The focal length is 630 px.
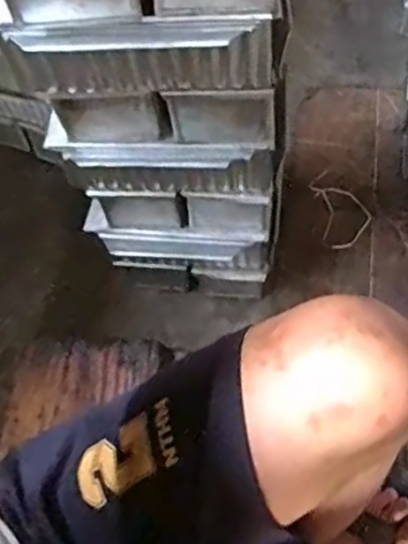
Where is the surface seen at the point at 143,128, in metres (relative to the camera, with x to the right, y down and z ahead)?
(-0.054, -0.129, 0.564)

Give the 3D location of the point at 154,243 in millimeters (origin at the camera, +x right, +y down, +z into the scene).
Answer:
(-53, -35, 733)

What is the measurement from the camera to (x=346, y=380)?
36.8 cm

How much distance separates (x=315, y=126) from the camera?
1.00 meters

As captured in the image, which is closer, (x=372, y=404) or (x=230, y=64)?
(x=372, y=404)

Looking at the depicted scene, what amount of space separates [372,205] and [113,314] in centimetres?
39.9

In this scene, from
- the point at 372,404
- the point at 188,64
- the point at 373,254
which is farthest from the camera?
the point at 373,254

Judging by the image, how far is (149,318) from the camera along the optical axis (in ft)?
2.95

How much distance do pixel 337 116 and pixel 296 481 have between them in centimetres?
72.5

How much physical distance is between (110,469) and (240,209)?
1.090 feet

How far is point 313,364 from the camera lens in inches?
15.01

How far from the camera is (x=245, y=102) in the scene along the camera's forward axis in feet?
1.68

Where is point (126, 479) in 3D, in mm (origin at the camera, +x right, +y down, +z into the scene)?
(-45, 126, 443)

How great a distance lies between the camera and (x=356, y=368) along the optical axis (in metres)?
0.37

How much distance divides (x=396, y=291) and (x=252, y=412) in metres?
0.53

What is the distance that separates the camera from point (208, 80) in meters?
0.48

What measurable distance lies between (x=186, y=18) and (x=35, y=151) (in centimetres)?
61.9

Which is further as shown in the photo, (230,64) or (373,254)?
(373,254)

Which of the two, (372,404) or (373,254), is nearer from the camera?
(372,404)

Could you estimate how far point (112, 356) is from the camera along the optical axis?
2.419ft

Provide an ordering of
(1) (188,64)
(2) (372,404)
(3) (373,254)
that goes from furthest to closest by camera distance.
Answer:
(3) (373,254) > (1) (188,64) > (2) (372,404)

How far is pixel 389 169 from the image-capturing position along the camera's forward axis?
94.2 cm

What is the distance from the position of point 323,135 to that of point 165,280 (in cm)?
34.5
